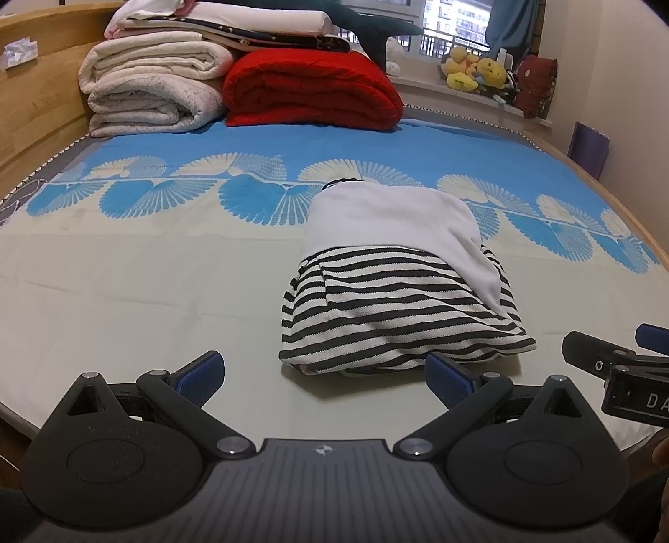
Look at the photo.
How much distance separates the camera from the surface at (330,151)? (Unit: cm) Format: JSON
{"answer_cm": 77.8}
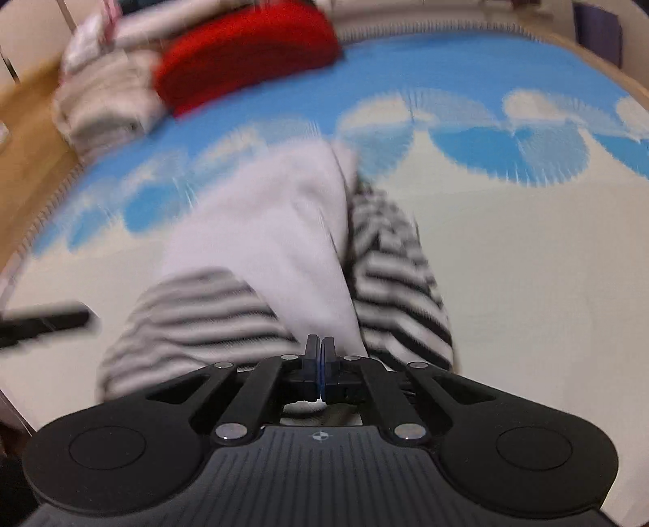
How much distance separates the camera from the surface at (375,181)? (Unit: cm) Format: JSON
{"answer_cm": 37.0}
